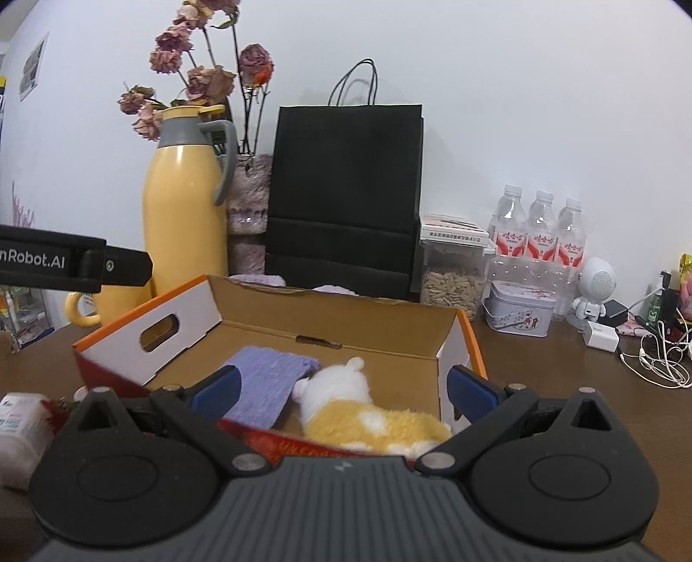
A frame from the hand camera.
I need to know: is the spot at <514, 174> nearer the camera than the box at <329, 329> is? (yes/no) no
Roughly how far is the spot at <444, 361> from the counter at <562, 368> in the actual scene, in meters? 0.189
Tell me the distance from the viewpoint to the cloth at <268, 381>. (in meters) 0.284
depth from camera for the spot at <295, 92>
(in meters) 0.565
